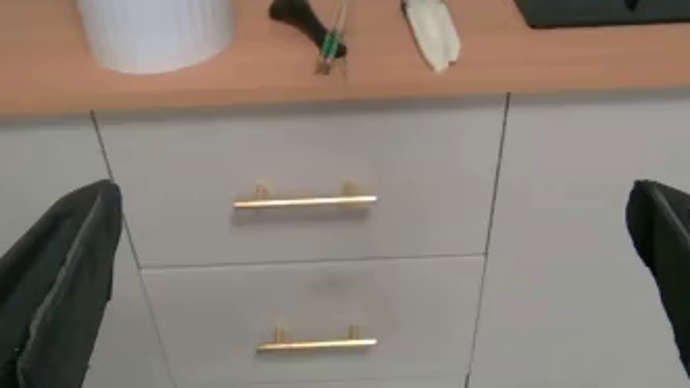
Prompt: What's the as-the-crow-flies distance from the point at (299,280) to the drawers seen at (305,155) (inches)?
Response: Looks like 7.1in.

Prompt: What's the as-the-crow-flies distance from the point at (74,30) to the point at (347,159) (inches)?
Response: Looks like 12.4in.

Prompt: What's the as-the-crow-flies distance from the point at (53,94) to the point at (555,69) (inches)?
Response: Looks like 17.9in.

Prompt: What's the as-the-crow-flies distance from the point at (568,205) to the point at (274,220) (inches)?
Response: Looks like 12.4in.

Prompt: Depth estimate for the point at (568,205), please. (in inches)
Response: 28.9in or so.

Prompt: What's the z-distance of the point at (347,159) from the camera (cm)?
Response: Depth: 67.9cm.

